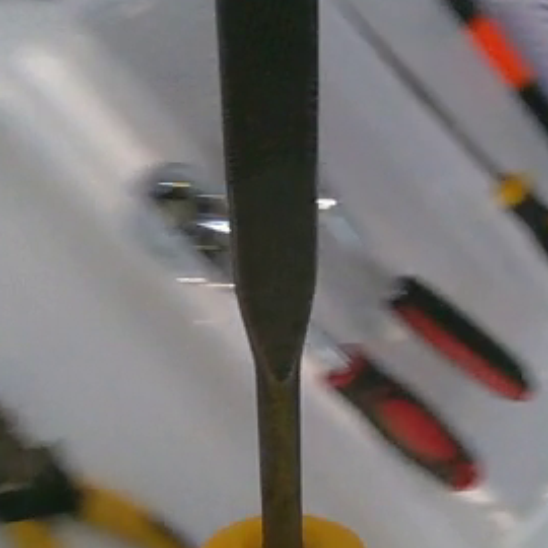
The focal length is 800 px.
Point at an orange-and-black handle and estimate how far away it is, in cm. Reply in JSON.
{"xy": [423, 309], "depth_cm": 28.5}
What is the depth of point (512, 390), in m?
0.30
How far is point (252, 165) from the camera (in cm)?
6.4
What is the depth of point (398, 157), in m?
0.28
